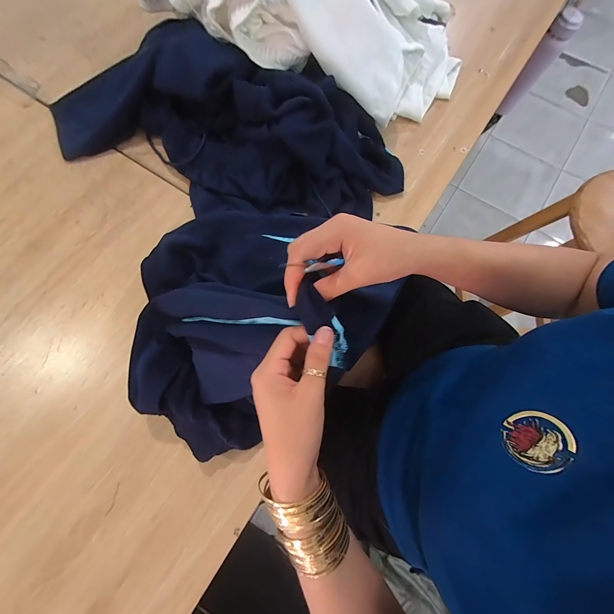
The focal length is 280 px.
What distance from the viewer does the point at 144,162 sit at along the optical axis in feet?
1.649

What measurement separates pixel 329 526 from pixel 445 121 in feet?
2.121

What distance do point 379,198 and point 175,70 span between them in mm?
357

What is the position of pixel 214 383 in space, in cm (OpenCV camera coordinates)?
(-11.1, 9.2, 33.7)

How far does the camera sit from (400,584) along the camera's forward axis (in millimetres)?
370

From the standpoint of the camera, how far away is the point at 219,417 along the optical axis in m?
0.354

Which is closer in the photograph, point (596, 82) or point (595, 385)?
point (595, 385)

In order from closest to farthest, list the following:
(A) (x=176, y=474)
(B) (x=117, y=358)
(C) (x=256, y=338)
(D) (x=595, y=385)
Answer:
(D) (x=595, y=385) → (C) (x=256, y=338) → (A) (x=176, y=474) → (B) (x=117, y=358)

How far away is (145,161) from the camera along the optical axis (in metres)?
0.503

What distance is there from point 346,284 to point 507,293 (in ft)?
0.626

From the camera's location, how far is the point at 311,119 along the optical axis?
1.328 ft

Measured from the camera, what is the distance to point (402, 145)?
0.507 metres

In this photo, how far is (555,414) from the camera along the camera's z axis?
18.1cm

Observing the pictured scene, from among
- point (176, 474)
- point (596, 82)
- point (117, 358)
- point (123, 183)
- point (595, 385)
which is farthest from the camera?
point (596, 82)

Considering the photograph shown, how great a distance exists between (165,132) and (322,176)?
28.0 centimetres

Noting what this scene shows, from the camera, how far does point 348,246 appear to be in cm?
22.6

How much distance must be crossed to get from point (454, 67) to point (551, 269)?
19.97 inches

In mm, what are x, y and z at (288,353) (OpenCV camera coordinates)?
(-15, 38, 231)

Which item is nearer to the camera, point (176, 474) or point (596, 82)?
point (176, 474)

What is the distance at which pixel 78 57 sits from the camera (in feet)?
1.848

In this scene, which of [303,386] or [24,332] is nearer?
[303,386]

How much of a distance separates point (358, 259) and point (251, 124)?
322 mm

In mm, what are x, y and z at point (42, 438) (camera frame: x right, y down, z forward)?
(-360, 178, 382)
